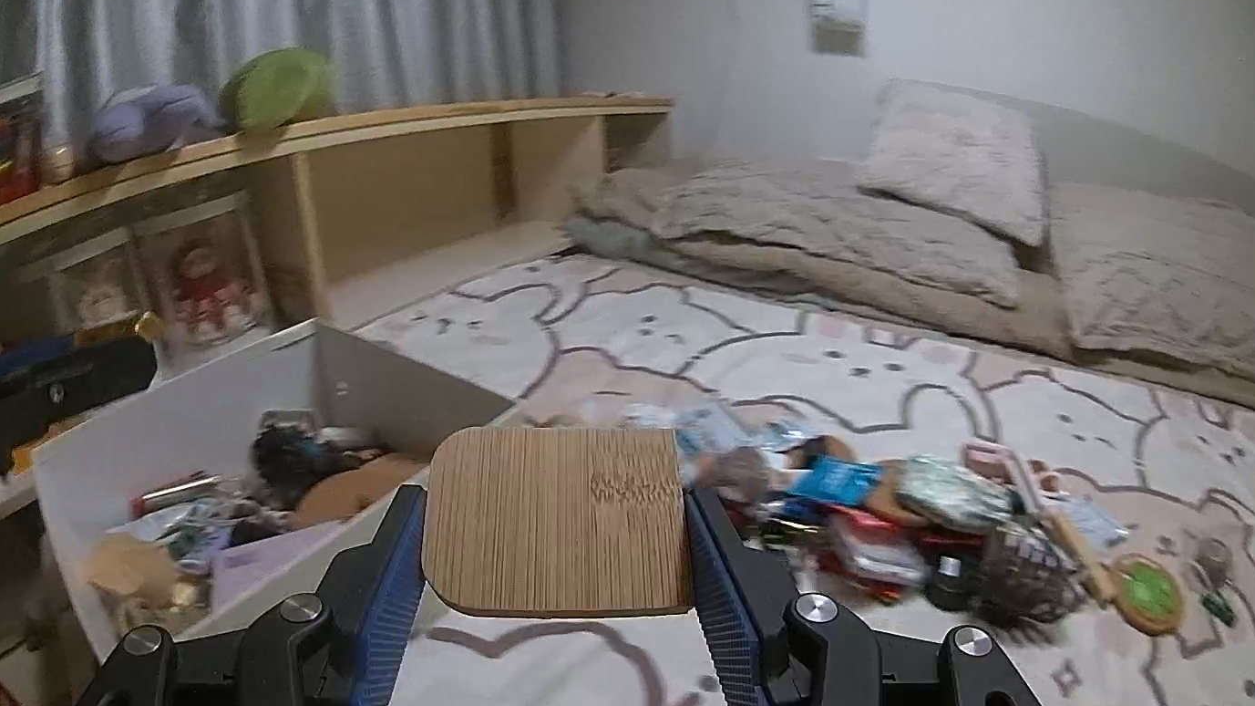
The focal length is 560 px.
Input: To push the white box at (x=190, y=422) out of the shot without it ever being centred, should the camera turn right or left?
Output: right
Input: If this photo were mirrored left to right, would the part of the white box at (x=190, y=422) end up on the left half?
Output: no
